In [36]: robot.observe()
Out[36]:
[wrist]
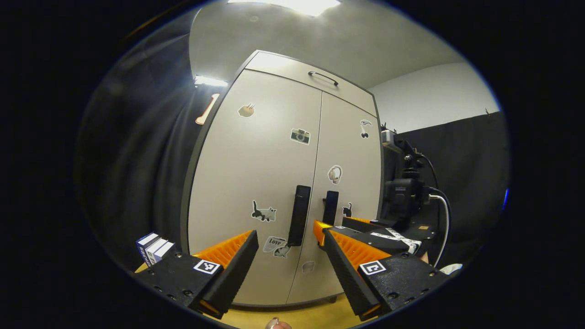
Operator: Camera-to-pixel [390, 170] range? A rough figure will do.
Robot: Approximately 1.05 m.
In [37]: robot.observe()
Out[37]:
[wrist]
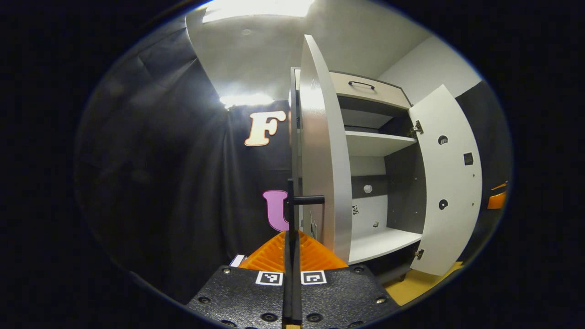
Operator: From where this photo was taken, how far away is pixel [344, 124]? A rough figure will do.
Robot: 0.65 m or so.
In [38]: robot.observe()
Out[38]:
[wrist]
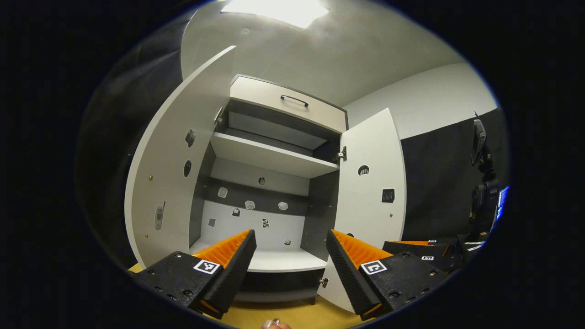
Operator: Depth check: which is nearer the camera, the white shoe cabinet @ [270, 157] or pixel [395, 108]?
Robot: The white shoe cabinet @ [270, 157] sits closer.
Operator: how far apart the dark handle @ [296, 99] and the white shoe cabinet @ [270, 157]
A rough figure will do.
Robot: Looks like 0.27 m.
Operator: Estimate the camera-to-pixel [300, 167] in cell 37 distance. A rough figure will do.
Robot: About 0.33 m.
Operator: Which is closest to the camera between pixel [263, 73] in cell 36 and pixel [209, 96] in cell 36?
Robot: Pixel [263, 73] in cell 36 is nearer.
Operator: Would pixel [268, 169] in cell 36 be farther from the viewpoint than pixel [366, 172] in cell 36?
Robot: No.
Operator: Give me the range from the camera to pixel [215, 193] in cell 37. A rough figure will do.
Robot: Estimated at 0.71 m.
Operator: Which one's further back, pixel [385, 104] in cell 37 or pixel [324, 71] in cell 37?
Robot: Looks like pixel [385, 104] in cell 37.
